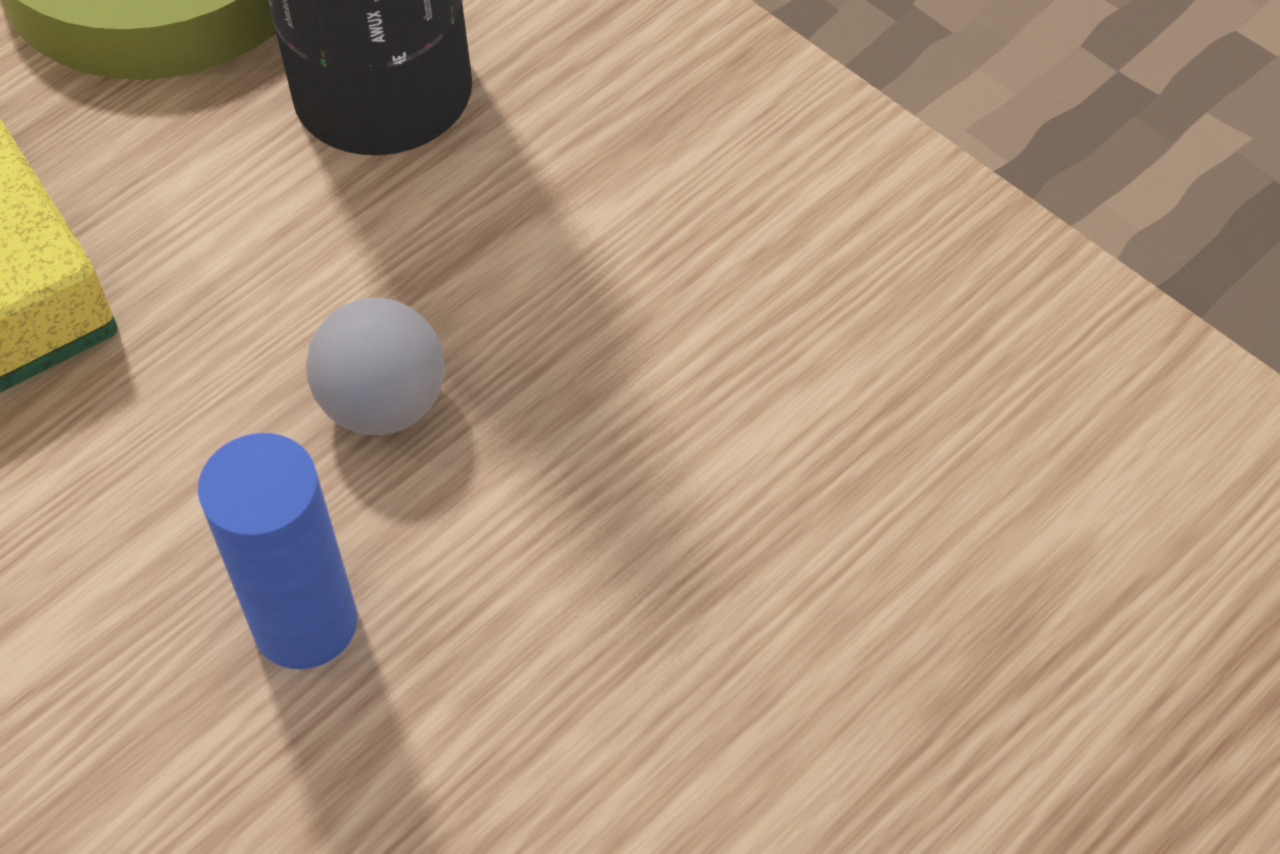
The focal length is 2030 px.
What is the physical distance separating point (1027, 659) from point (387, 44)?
264 millimetres

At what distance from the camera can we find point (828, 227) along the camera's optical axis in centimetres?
63.9

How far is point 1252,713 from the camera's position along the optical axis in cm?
54.7

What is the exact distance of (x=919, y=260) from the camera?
0.631 metres

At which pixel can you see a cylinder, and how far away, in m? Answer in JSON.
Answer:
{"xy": [279, 548], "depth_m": 0.504}

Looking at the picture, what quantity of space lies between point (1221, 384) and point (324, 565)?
27.1cm

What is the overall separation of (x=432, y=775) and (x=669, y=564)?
0.090 m

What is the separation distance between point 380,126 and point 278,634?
184 mm

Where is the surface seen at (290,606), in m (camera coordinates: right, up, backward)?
(-0.091, -0.047, -0.529)

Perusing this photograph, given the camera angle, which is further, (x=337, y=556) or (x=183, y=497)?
(x=183, y=497)

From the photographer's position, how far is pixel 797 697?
0.552 metres

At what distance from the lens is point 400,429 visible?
587mm

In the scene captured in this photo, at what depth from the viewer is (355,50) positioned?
2.023 ft

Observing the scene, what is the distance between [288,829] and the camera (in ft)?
1.752

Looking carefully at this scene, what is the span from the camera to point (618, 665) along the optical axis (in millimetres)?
558

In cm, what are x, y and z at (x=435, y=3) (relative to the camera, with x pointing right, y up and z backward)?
(-6.2, 12.9, -61.7)

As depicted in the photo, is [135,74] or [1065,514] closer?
[1065,514]
